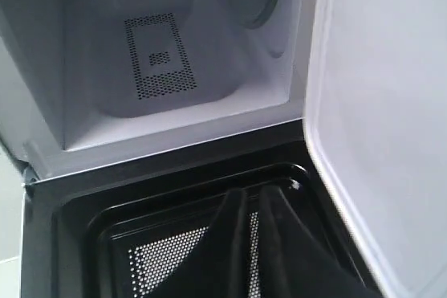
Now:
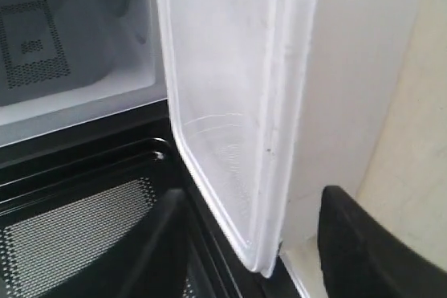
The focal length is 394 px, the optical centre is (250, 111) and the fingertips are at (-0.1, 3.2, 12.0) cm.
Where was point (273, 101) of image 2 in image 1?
out of view
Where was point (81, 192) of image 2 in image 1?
[210, 217]
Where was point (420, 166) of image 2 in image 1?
out of view
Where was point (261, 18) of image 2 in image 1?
out of view
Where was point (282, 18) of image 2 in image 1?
out of view
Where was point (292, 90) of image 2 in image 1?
out of view
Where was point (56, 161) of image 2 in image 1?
[186, 179]
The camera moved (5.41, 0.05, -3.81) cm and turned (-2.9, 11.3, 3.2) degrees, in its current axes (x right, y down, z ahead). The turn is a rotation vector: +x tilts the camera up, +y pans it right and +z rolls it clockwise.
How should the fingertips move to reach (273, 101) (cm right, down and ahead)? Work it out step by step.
Match in image 1: out of view, so can't triangulate
Depth ≈ 14.1 cm
Right of the camera = (x − centre x) × depth ÷ focal length = (273 − 250) × 14.1 ÷ 394 = 0.8 cm
Down from the camera = (y − centre y) × depth ÷ focal length = (101 − 111) × 14.1 ÷ 394 = -0.4 cm
From the fingertips = (right, down, depth) − fingertips = (0.8, -0.4, 14.1) − (-0.1, 3.2, 12.0) = (0.9, -3.6, 2.1) cm
Between the fingers? no
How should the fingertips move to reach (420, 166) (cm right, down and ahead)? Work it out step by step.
Match in image 1: out of view, so can't triangulate
Depth ≈ 17.3 cm
Right of the camera = (x − centre x) × depth ÷ focal length = (420 − 250) × 17.3 ÷ 394 = 7.5 cm
Down from the camera = (y − centre y) × depth ÷ focal length = (166 − 111) × 17.3 ÷ 394 = 2.4 cm
From the fingertips = (right, down, depth) − fingertips = (7.5, 2.4, 17.3) − (-0.1, 3.2, 12.0) = (7.6, -0.8, 5.3) cm
Between the fingers? no
